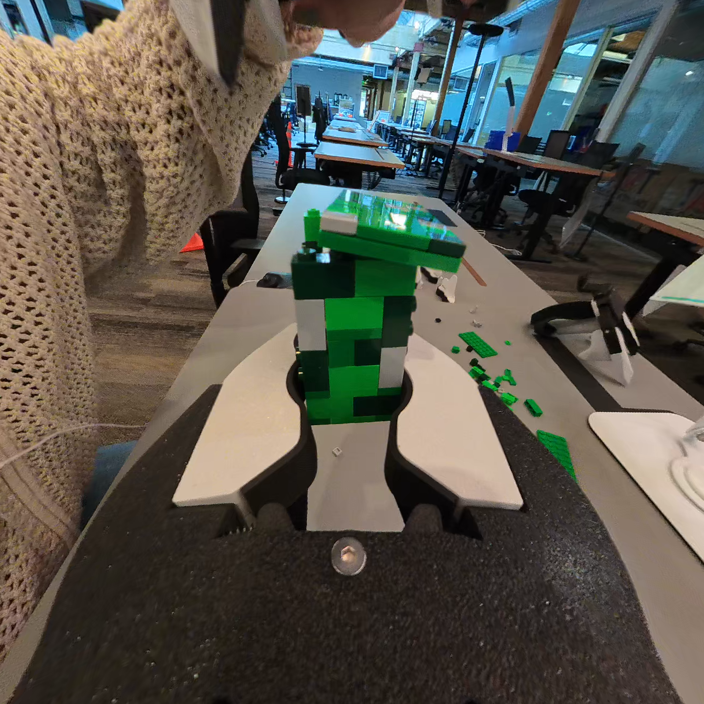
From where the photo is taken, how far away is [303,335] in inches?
3.28

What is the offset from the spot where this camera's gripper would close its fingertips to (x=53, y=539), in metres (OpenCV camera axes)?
(-0.250, 0.166, 0.103)

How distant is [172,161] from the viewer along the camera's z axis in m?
0.229

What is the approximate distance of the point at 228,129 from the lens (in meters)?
0.220

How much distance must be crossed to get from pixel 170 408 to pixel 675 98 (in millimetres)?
6073

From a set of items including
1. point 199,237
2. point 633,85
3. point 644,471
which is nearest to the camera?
point 644,471

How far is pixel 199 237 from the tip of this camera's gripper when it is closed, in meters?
2.663

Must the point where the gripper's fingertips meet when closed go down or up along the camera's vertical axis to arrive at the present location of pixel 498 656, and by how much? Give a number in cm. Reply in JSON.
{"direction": "down", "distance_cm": 5.0}

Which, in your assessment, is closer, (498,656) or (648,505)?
(498,656)

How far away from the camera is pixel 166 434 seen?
0.248 ft

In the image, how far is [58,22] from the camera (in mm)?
4105

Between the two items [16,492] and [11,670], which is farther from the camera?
[16,492]

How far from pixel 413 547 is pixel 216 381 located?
374 millimetres

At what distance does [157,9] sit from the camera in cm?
17.8

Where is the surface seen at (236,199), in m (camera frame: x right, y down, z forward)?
(-0.269, -0.356, 0.688)

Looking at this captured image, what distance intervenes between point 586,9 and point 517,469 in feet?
25.711

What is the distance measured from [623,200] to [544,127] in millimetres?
1925

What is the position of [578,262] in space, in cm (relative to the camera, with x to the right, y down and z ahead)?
(244.1, -96.4, 318.9)

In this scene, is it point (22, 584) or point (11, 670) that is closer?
point (11, 670)

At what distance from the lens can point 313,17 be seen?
0.137 meters

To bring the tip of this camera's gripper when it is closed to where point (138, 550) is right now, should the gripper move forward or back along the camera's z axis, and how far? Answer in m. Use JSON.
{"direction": "back", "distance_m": 0.090}

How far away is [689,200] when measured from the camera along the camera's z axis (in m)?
3.451

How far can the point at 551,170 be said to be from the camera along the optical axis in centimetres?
250.9

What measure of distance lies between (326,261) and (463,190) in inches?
209.06

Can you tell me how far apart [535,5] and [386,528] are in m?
7.453

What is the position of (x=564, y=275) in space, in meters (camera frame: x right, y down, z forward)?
(2.024, -0.726, 2.818)

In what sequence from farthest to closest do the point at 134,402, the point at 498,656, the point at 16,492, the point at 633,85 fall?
the point at 633,85, the point at 134,402, the point at 16,492, the point at 498,656
